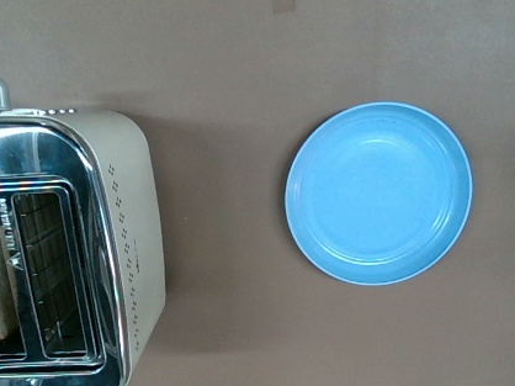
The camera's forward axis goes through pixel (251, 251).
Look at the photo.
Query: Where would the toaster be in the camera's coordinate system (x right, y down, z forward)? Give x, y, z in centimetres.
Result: -13.7, -5.4, 34.7
